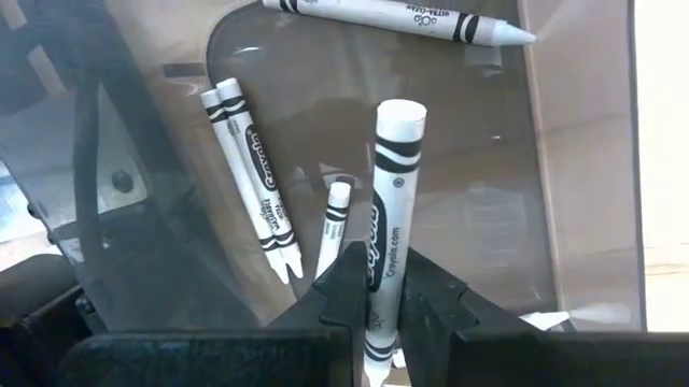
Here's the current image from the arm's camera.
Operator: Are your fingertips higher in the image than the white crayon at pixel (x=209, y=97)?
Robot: No.
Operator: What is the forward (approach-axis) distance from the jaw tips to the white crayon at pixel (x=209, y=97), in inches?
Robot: 1.9 in.
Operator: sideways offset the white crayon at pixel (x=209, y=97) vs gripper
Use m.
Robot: 0.066 m left.
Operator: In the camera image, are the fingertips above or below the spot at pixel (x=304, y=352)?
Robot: Above.
